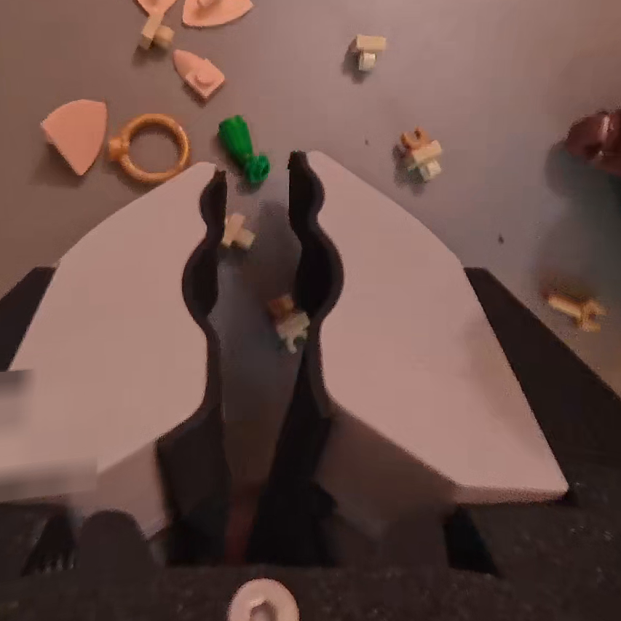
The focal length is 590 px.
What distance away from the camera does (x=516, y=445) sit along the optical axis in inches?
2.88

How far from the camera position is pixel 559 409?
0.077 meters

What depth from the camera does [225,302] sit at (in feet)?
0.482

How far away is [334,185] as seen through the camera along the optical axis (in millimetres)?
112

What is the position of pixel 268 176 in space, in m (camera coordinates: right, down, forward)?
(-0.012, -0.036, 0.150)

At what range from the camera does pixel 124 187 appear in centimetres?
14.4

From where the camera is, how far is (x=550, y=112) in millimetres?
164

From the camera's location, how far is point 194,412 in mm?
73

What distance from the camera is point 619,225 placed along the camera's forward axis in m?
0.166

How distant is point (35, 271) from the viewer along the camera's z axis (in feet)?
0.293
